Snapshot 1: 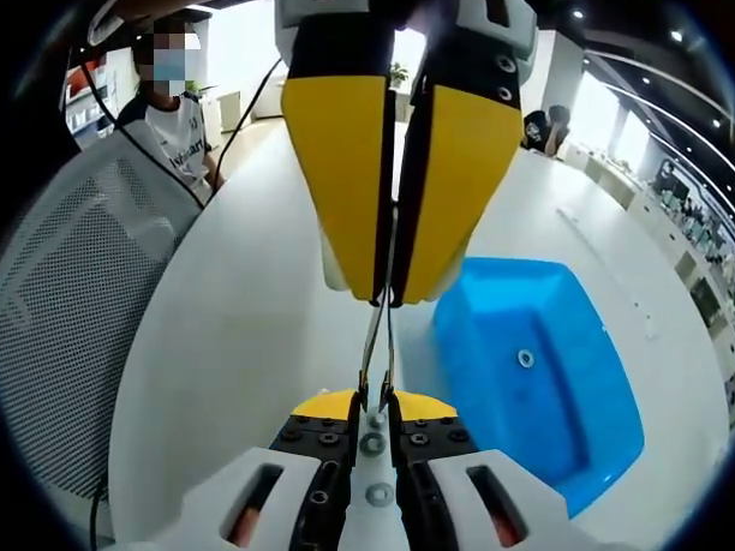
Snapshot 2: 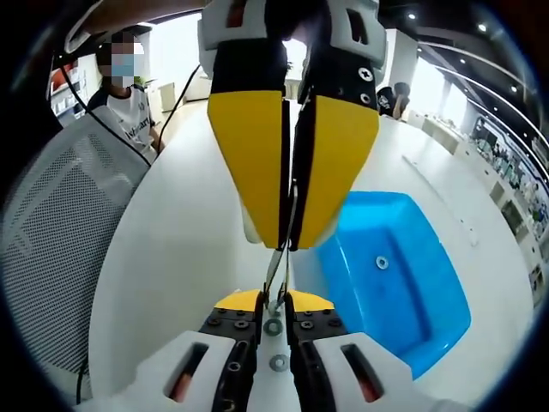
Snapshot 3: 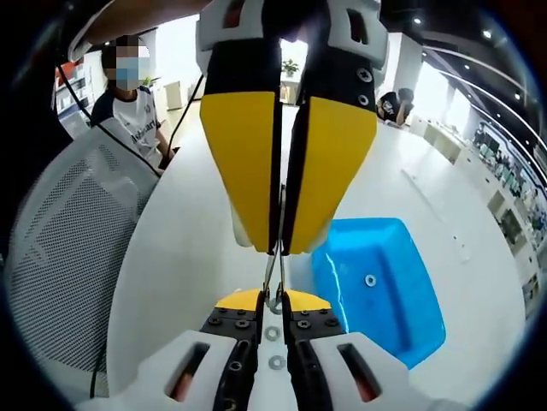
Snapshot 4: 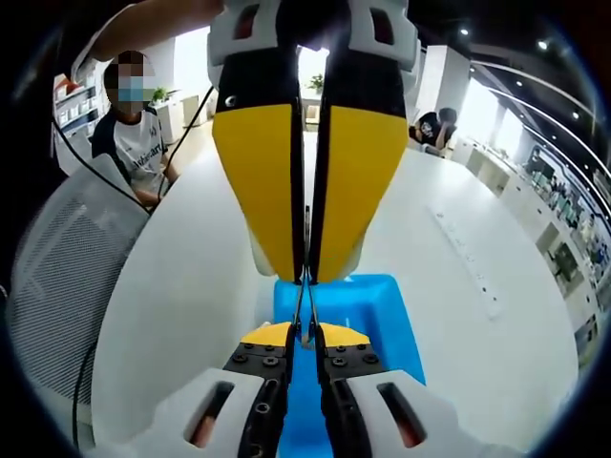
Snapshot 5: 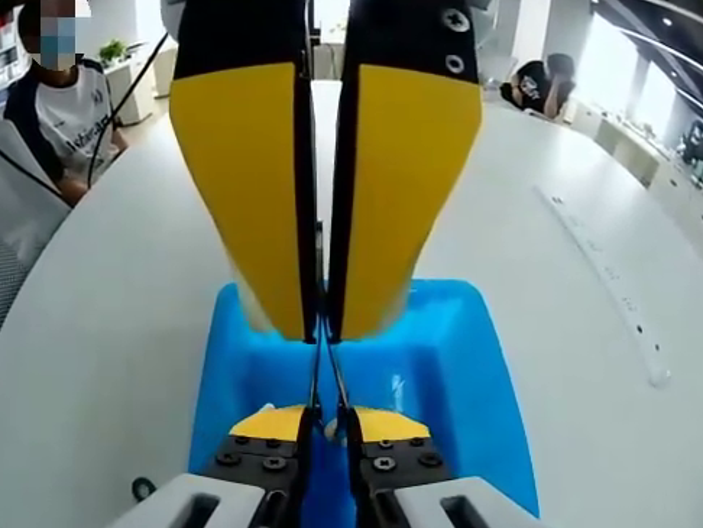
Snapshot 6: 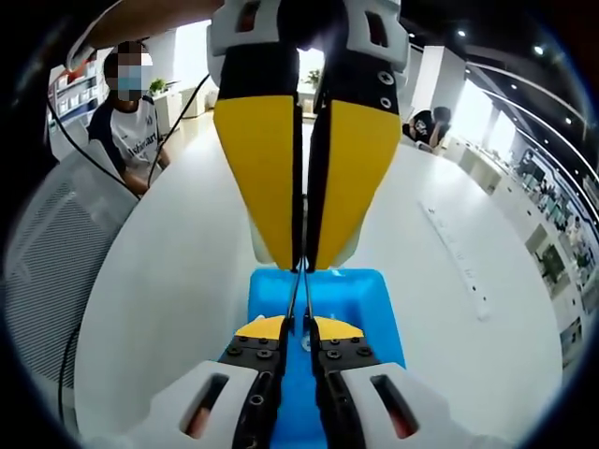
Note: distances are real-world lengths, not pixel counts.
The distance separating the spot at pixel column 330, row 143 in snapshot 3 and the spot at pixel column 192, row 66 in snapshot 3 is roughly 4587mm.
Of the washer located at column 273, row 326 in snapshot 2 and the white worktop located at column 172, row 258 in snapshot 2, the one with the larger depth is the white worktop.
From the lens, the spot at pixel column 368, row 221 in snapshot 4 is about 50mm away.
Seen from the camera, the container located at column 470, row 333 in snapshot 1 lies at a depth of 122mm.
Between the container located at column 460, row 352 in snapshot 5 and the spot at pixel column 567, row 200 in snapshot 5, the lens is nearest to the container located at column 460, row 352 in snapshot 5.
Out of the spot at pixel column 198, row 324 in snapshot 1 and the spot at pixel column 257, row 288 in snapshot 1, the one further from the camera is the spot at pixel column 257, row 288 in snapshot 1.
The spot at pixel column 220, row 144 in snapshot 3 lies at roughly 44mm from the camera.
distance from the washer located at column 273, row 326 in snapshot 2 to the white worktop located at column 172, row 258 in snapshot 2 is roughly 114mm
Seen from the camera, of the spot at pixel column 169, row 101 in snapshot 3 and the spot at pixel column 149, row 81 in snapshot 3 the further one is the spot at pixel column 169, row 101 in snapshot 3.
